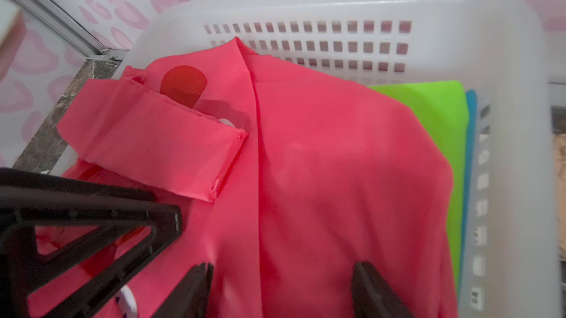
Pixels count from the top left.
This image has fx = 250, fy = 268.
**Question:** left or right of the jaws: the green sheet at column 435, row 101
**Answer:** Right

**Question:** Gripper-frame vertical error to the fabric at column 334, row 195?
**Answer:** Up by 2.3 centimetres

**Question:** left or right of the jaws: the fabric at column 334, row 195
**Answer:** Right

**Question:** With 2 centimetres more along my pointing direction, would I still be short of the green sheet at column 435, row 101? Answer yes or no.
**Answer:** Yes

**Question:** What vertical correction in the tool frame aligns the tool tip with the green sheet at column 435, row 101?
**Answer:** Up by 5.1 centimetres

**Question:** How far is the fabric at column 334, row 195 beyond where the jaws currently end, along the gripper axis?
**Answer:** 1.9 centimetres

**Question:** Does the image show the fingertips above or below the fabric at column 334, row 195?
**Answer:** Below

